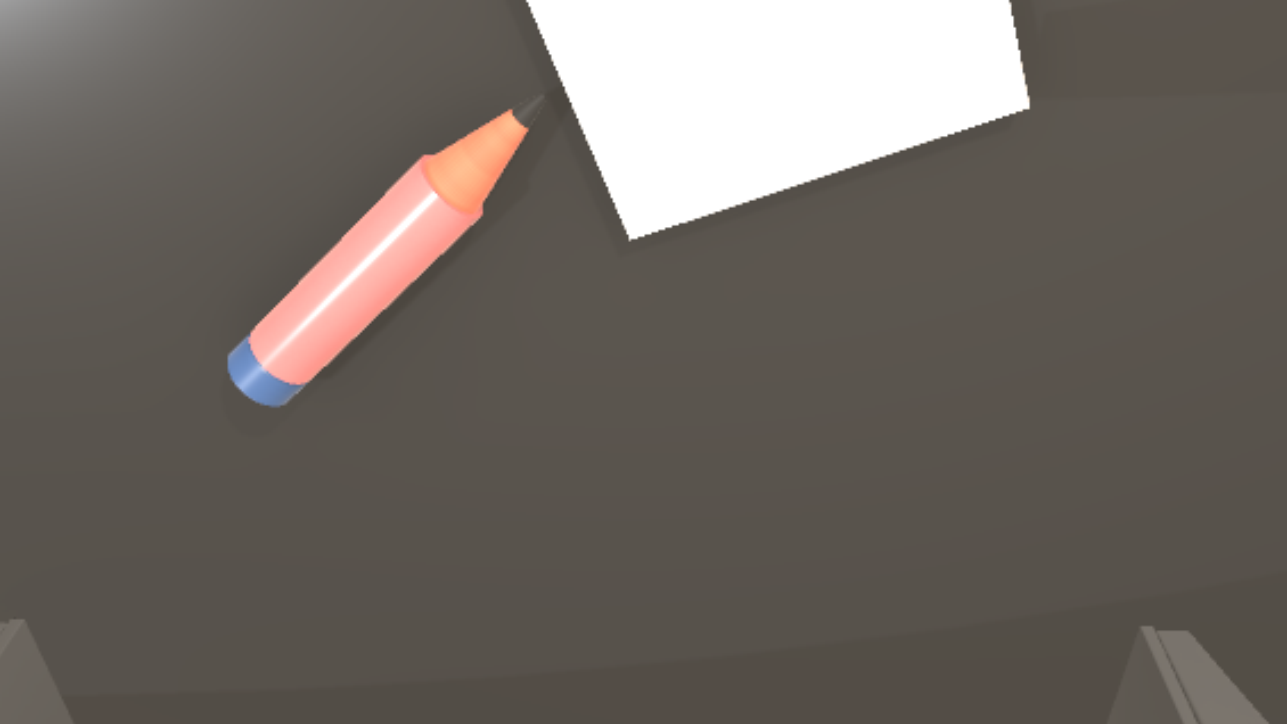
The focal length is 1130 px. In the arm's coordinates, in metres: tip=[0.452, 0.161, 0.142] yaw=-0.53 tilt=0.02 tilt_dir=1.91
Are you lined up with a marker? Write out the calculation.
Marker: pixel (376, 260)
Where the gripper would land: (655, 126)
Gap right in the picture: about -0.062 m
Gap up in the picture: about -0.028 m
Picture right, in the arm's axes = (cos(yaw), sin(yaw)) = (cos(-0.53), sin(-0.53)) = (0.863, -0.506)
Picture up, in the arm's axes = (-sin(yaw), cos(yaw)) = (0.506, 0.863)
Move = gap right * picture right + gap up * picture up = -0.062 * (0.863, -0.506) + (-0.028) * (0.506, 0.863) = (-0.068, 0.007) m
Target = tip + move = (0.452, 0.161) + (-0.068, 0.007) = (0.384, 0.168) m
Distance to move = sqrt((-0.068)^2 + 0.007^2) = 0.068 m
Lined up (within 0.02 m)? 0.068 >= 0.02, so no
